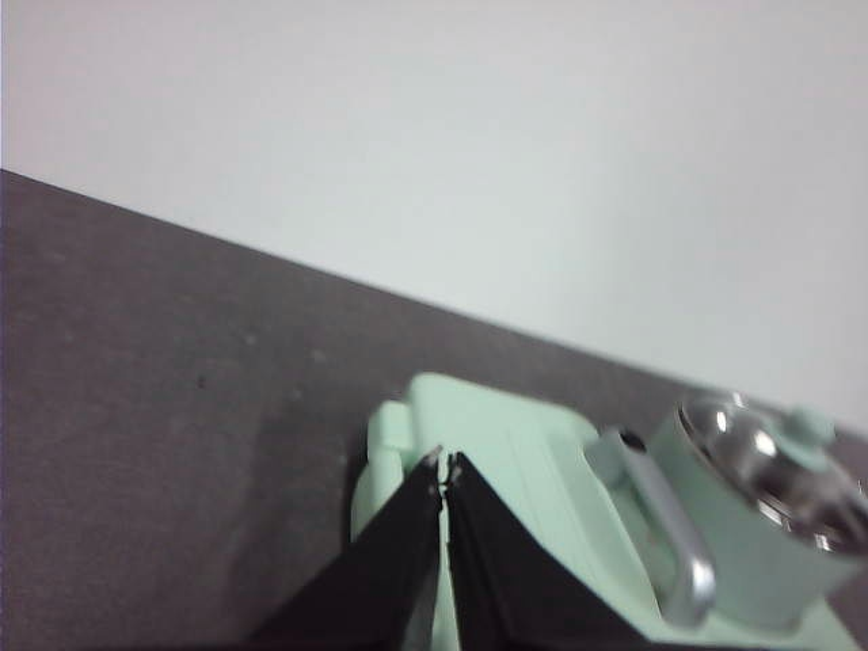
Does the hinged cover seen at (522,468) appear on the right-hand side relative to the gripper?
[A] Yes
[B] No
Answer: A
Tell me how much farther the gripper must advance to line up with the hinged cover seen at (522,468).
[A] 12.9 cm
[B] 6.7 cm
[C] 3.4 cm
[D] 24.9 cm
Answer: D
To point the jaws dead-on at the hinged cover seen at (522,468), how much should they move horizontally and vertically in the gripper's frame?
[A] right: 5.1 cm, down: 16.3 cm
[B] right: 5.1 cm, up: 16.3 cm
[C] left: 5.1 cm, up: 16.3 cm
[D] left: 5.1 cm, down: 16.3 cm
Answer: A
